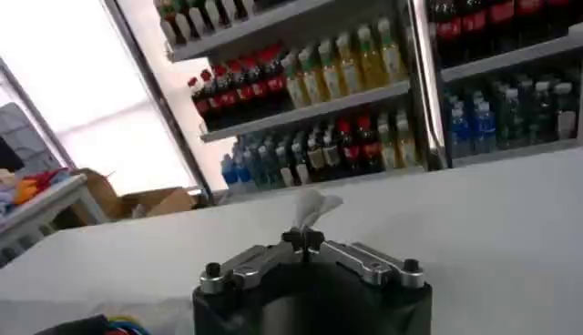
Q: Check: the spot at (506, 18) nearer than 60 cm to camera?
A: no
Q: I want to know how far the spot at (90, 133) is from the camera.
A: around 239.0 cm
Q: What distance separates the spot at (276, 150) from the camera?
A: around 129.4 cm
